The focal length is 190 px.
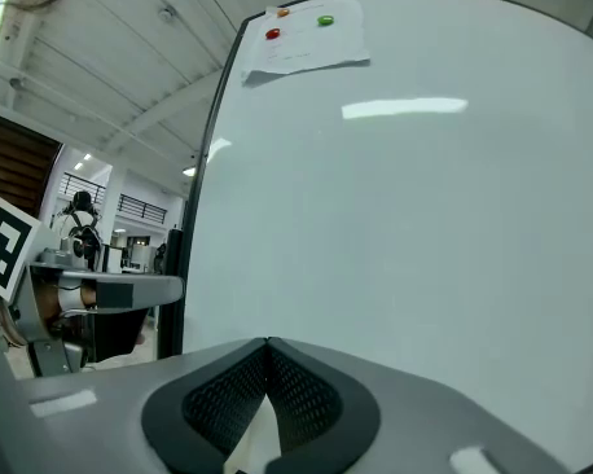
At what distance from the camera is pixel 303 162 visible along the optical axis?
202 mm

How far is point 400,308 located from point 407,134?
16.5 cm

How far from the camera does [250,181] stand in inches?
8.57

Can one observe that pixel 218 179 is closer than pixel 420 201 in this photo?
No

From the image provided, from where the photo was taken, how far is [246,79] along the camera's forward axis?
9.90 inches

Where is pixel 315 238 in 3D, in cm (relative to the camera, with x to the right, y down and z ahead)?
(1.8, 0.2, 18.4)

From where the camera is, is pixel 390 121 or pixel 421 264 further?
pixel 390 121

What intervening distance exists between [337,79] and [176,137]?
2.92 meters

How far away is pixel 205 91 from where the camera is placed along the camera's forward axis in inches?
56.17

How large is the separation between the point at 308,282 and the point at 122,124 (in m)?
3.21

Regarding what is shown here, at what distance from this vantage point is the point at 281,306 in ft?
0.59

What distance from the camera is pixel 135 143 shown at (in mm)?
2163

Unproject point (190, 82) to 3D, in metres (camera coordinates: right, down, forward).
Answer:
(-0.982, -1.550, 1.477)

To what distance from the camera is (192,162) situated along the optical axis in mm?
2883

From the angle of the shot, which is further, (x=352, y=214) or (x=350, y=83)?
(x=350, y=83)

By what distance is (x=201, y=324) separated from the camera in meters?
0.20

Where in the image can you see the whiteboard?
(466,222)

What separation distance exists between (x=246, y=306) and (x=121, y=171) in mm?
3598
